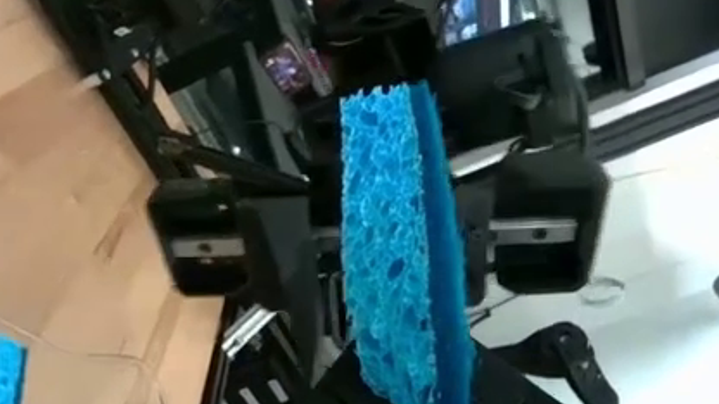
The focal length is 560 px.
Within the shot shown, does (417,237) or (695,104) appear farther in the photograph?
(695,104)

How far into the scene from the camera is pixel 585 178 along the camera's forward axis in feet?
0.691

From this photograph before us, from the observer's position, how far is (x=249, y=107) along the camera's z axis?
1208mm

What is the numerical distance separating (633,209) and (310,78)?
213.4 centimetres

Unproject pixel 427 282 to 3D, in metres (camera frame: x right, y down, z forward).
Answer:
(0.010, 0.012, 0.081)

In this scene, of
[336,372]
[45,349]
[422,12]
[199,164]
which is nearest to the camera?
[336,372]

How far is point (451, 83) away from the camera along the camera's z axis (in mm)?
280

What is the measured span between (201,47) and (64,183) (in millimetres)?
834

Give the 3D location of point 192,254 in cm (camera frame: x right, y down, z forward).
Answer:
(-7.3, 2.3, 24.1)

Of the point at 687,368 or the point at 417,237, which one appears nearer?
the point at 417,237

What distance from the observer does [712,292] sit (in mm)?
2942

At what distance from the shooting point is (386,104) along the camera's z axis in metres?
0.097

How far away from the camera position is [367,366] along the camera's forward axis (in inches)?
2.96

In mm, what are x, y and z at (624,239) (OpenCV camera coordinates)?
(1353, 194, 2902)

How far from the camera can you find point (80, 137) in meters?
0.549

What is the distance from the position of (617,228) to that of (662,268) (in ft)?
1.091

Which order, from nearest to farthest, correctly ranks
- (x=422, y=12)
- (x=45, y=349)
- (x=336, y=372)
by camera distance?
(x=336, y=372) → (x=422, y=12) → (x=45, y=349)

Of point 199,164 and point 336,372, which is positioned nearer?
point 336,372

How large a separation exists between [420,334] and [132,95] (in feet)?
2.117

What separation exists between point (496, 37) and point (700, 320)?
3253mm

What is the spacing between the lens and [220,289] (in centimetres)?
24.5

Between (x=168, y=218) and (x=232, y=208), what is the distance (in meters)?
0.035

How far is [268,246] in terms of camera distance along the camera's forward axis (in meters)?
0.199
